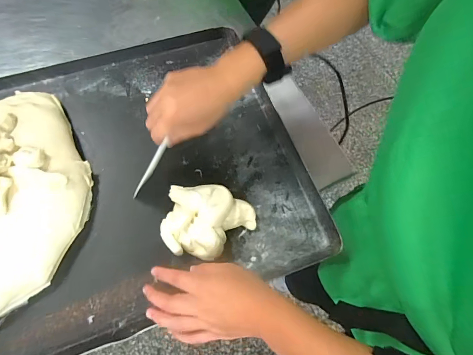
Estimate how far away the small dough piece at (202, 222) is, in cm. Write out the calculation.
Edges: (160, 225), (256, 224)
Physical span ≈ 12.2 cm
Span in pixels = √((256 - 160)² + (225 - 224)²) = 96 px
Focal length ≈ 330 px
Distance = focal length × physical span / span in pixels = 330 × 12.2 / 96 = 41.9 cm
